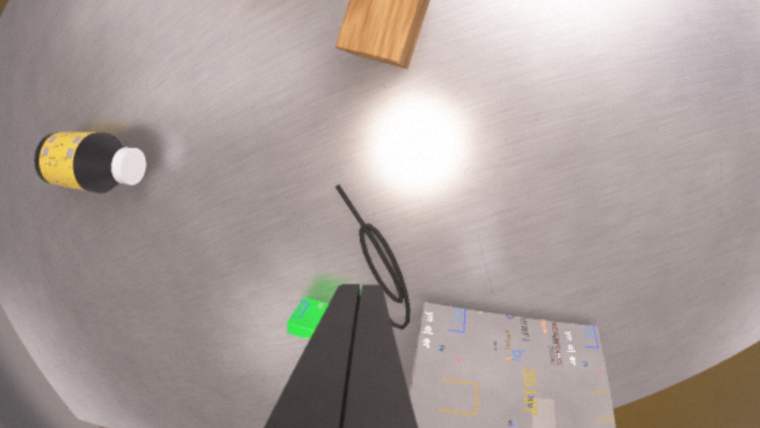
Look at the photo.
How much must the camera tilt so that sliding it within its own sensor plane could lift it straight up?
68°
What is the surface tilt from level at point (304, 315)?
90°
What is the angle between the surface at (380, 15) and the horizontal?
0°
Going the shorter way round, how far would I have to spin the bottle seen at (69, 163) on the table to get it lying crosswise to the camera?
5°
